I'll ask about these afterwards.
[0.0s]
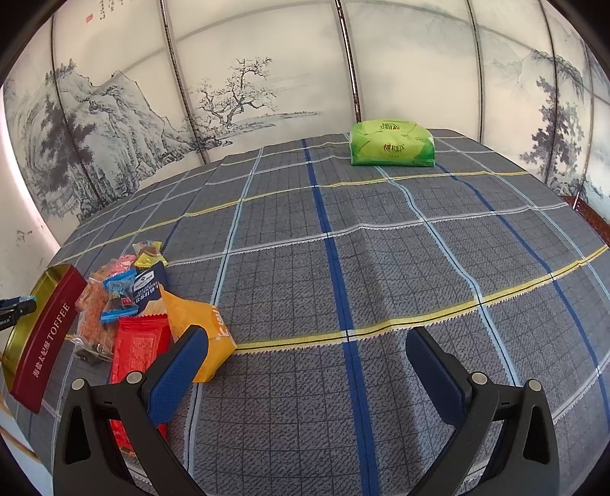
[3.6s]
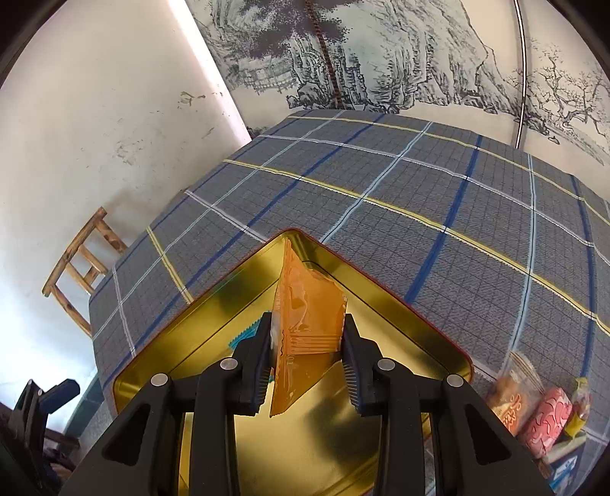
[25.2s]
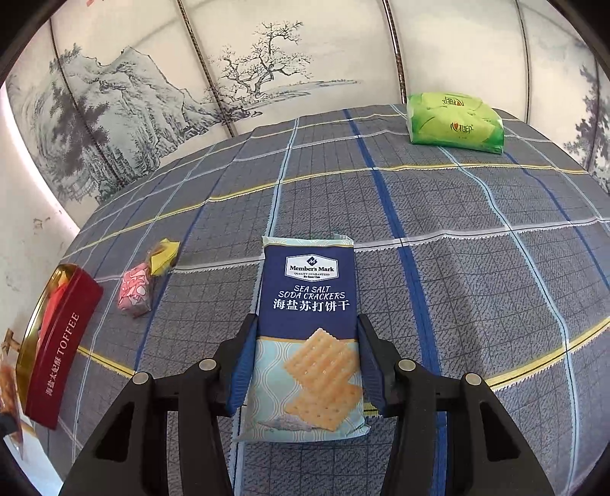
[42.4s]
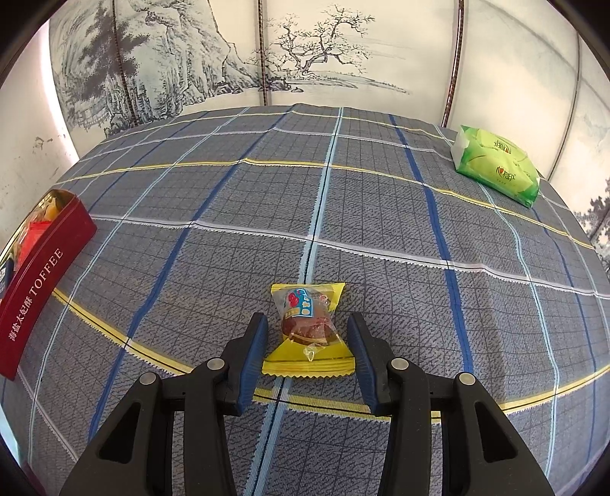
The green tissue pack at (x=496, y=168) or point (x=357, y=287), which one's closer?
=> Point (x=357, y=287).
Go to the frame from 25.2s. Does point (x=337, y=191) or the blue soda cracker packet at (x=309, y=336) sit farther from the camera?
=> Point (x=337, y=191).
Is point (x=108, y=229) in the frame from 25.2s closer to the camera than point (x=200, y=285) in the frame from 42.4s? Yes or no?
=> No.
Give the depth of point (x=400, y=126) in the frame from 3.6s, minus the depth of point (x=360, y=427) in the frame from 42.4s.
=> 0.272 m.
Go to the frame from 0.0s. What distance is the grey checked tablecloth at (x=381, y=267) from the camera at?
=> Approx. 0.182 m.
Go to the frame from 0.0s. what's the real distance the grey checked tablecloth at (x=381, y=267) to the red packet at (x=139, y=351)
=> Approx. 0.196 m.
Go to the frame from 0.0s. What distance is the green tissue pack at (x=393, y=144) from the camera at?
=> Approx. 0.304 m.
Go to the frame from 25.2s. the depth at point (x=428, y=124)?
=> Approx. 0.225 m.
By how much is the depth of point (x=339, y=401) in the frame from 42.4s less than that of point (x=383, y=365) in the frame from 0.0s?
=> 0.024 m.
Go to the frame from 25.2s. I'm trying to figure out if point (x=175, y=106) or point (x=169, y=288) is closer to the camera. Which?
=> Point (x=169, y=288).
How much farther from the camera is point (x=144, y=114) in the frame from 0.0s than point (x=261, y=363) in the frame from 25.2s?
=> 0.404 m.
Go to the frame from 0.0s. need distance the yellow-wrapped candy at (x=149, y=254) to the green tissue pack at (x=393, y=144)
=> Approx. 0.362 m.
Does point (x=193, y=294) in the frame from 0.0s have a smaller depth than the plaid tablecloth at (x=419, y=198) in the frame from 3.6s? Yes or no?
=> Yes.
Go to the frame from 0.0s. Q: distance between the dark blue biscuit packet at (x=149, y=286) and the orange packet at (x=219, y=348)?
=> Approx. 0.121 m.
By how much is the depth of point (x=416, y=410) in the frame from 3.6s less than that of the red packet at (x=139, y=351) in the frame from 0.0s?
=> 0.074 m.
